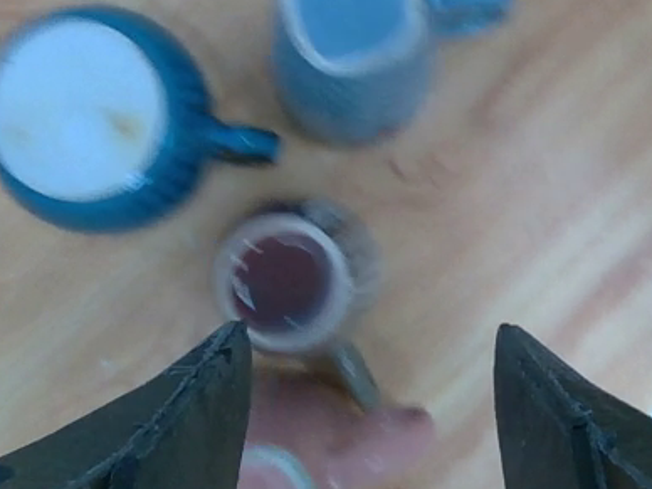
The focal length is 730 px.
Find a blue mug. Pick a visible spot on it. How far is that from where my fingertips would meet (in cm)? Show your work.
Where the fingertips would meet: pixel (370, 335), depth ≈ 14.9 cm
Blue mug: pixel (105, 135), depth ≈ 25.1 cm
Ahead = object depth - fingertip depth = 25.1 - 14.9 = 10.2 cm
Right of the fingertips ≈ -9.3 cm
Down from the fingertips ≈ -5.7 cm
Distance = sqrt(ahead^2 + right^2 + down^2) = sqrt(10.2^2 + (-9.3)^2 + (-5.7)^2) = 14.9 cm
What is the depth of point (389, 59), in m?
0.229
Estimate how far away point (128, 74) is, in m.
0.251
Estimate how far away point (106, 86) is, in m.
0.251
